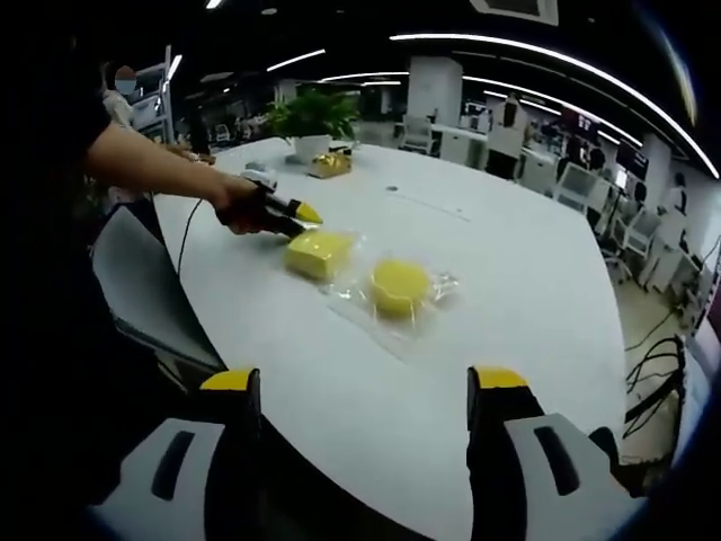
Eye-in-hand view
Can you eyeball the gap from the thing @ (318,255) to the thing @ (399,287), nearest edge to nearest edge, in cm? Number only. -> 6.2
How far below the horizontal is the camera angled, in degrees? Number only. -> 40
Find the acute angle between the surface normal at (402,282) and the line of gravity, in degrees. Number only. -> 9
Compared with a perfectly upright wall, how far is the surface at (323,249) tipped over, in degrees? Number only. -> 89
